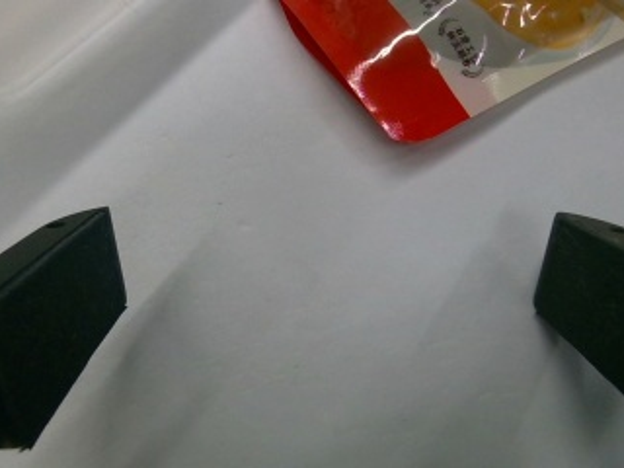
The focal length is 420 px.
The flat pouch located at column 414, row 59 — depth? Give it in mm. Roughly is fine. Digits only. 112
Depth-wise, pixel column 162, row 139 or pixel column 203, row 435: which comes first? pixel column 203, row 435
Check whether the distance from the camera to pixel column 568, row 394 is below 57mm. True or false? False.
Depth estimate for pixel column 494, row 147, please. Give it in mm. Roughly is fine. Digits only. 115
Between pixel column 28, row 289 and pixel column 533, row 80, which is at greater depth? pixel column 533, row 80
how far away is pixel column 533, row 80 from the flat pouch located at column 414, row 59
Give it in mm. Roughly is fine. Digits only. 33
